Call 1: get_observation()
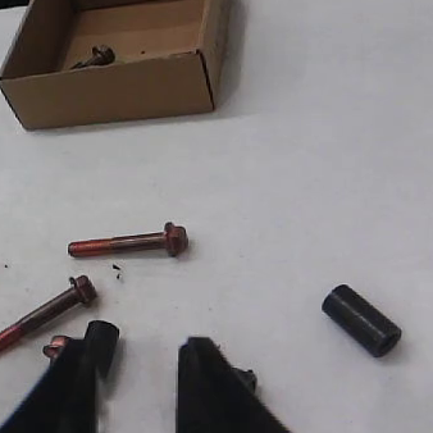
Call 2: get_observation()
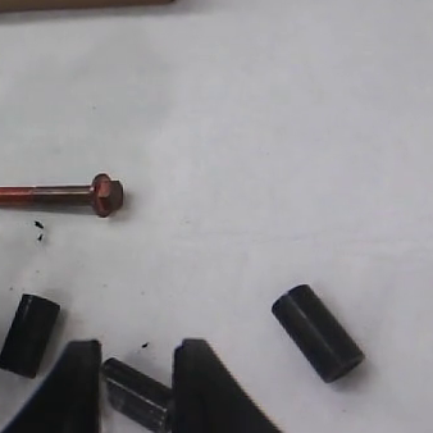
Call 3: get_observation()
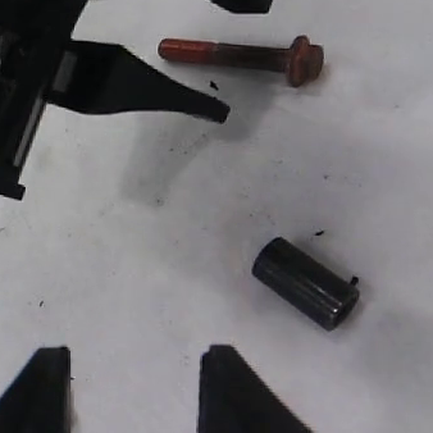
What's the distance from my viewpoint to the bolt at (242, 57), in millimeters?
approximately 261 mm
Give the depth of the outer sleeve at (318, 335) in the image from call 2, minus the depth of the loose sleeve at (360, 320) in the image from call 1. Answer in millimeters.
-66 mm
